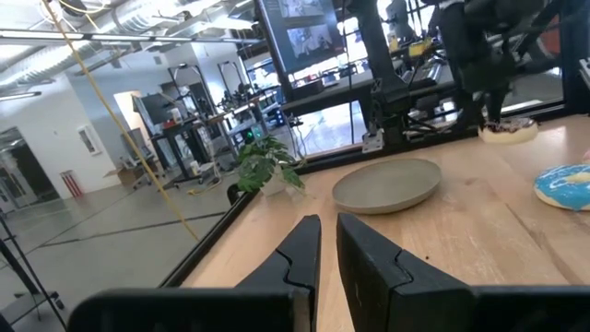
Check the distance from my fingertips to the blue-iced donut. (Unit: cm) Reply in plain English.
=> About 40.4 cm.
